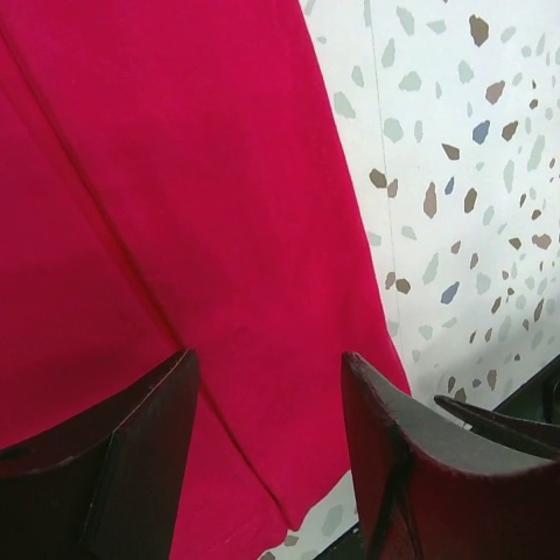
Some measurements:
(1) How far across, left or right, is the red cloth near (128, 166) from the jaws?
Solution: Should be 5.0 cm to the left.
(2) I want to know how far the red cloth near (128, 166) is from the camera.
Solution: About 16.0 cm.
